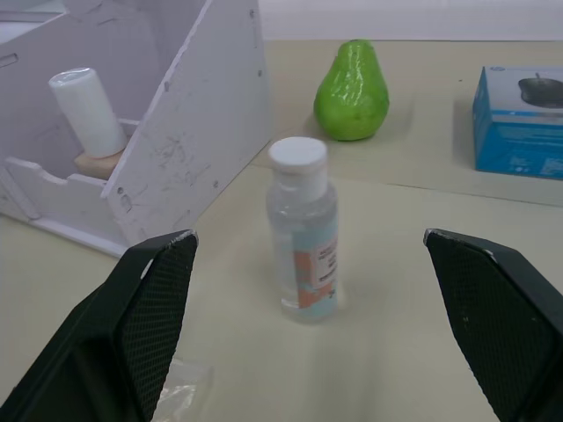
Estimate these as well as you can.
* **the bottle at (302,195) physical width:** 3.0 cm
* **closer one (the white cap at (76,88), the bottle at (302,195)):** the bottle
